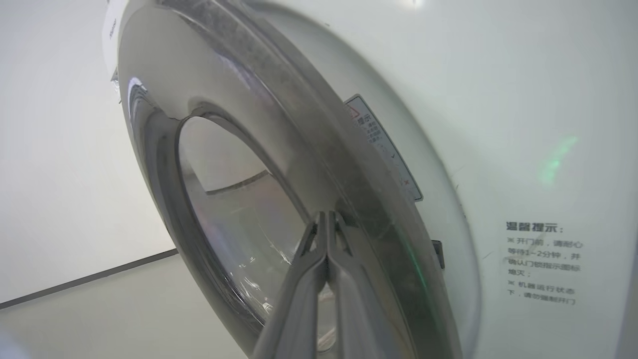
Query: I need the actual distance from the washing machine at (523,100) to the point at (587,89), not the on-screen one. In cm, please. Answer in a sentence.
Result: Measured in 3D, the distance from the washing machine at (523,100) to the point at (587,89) is 1.8 cm.
Query: I need the actual distance from the point at (552,75) to the point at (521,96), not the on-screen one. In cm, please. Answer in a sentence.
Result: Measured in 3D, the distance from the point at (552,75) to the point at (521,96) is 1.0 cm.
Query: I need the actual distance from the point at (554,338) to the point at (527,183), not the on-screen one. In cm, please. Answer in a sentence.
Result: Measured in 3D, the distance from the point at (554,338) to the point at (527,183) is 7.8 cm.
Query: I need the actual distance from the point at (209,343) to the point at (466,152), not the on-screen one. In cm, please. Answer in a sentence.
Result: Measured in 3D, the distance from the point at (209,343) to the point at (466,152) is 91.9 cm.
Query: What's the distance to the washing machine at (523,100) from the camera position in cm? Answer in a sentence.
Result: The washing machine at (523,100) is at a depth of 8.7 cm.
